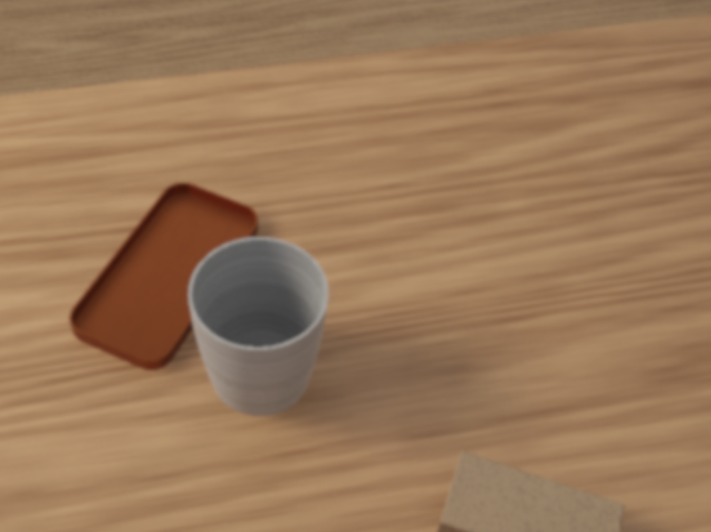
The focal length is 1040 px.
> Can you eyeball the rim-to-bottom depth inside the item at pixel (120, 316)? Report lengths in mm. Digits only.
9
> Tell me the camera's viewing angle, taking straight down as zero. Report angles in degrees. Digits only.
38
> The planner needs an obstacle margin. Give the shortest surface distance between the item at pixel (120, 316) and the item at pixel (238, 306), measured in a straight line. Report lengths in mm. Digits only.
21
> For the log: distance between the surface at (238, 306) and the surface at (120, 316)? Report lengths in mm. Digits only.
81
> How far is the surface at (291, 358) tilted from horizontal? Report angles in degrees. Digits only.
87
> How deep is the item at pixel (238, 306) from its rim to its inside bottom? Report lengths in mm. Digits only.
80
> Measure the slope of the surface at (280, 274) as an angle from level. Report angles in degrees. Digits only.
86
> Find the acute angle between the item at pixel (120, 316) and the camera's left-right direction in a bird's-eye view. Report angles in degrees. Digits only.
66
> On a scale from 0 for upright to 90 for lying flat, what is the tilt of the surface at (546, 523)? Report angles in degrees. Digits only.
90
